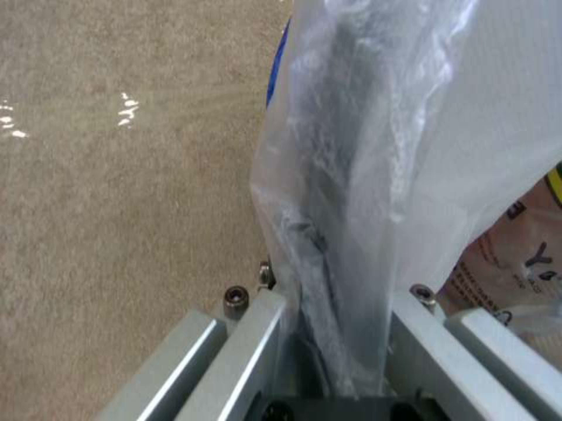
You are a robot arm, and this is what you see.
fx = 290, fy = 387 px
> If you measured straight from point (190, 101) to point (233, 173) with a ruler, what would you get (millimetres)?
Roughly 99 mm.
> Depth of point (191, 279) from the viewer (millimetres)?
Depth: 341 mm.
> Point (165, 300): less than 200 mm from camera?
No.
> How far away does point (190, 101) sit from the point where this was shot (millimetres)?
That's 392 mm.
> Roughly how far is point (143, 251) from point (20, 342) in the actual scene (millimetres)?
About 142 mm.
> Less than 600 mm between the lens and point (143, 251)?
Yes.
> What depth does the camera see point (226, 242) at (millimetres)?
355 mm or so.
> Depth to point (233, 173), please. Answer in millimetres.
Its depth is about 377 mm.
